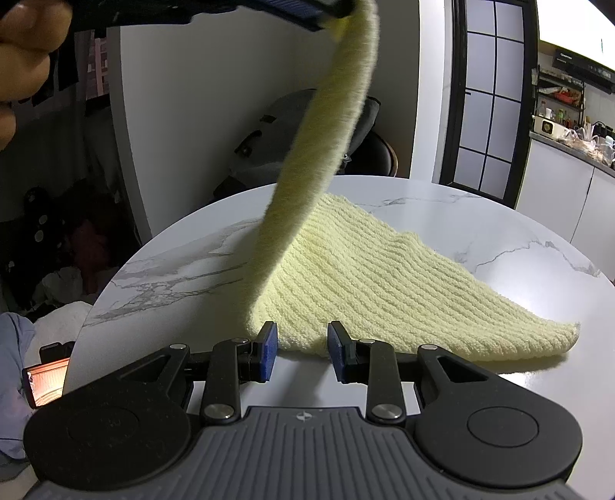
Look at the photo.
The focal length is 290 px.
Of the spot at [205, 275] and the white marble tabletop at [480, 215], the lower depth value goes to the spot at [205, 275].
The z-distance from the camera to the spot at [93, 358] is 0.147 m.
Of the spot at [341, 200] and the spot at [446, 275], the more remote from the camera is the spot at [341, 200].
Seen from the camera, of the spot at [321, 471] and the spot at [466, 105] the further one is the spot at [466, 105].
